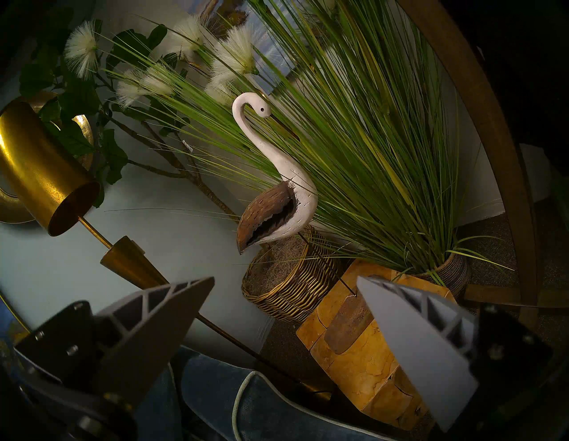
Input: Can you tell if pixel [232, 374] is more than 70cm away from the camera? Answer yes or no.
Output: no
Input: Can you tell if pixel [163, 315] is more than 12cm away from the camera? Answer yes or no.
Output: no
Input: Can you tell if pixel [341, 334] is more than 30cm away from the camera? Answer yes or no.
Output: yes
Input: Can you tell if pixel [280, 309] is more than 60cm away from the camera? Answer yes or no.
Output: yes
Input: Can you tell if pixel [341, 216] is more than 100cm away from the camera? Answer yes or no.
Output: no
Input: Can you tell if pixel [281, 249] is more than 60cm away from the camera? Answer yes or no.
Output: yes
